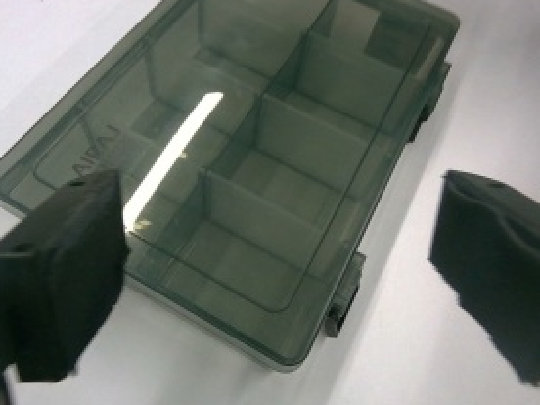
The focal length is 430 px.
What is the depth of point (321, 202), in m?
0.215
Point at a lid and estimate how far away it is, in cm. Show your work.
Location: (249, 108)
Edges: (118, 45), (376, 199)
Size in pixels = √((376 − 118)² + (199 − 45)²) = 300 px
Actual size ≈ 13.4 cm
Distance from the camera = focal length × actual size / size in pixels = 430 × 13.4 / 300 = 19.2 cm
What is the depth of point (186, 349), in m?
0.180
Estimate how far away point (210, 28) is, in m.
0.235
